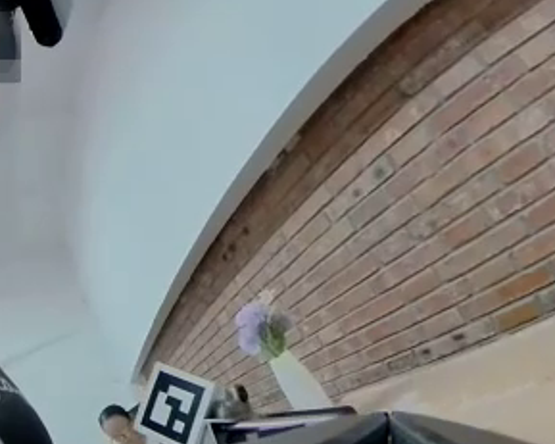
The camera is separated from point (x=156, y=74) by 118.1 centimetres.
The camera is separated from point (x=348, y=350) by 86.3 centimetres.
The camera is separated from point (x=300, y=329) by 100.9 centimetres.
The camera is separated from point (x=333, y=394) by 95.3 centimetres.
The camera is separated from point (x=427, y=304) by 64.9 centimetres.
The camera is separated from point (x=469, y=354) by 44.6 centimetres.
